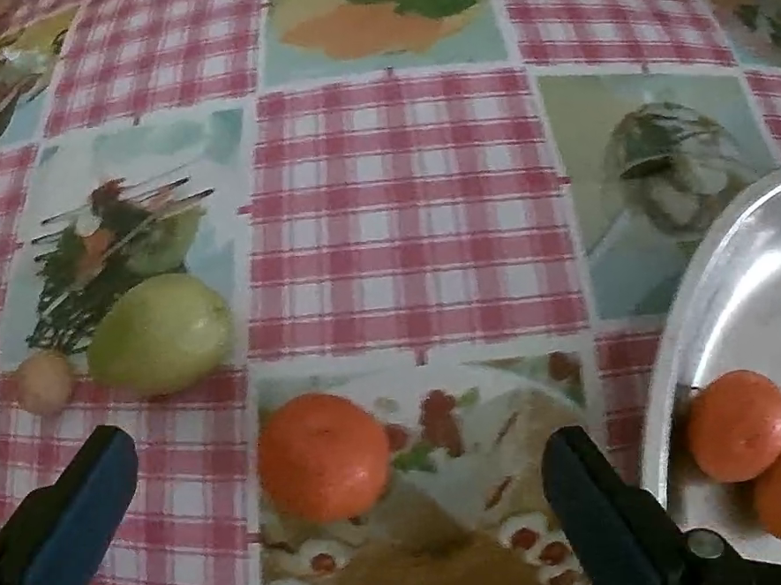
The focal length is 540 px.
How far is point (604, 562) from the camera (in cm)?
7.5
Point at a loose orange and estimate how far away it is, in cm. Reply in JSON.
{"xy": [326, 454], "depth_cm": 14.3}
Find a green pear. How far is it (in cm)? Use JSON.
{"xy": [161, 333], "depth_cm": 16.1}
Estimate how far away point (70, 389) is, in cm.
18.4
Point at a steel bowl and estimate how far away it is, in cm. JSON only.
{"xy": [779, 225], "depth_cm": 15.4}
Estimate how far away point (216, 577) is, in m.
0.160
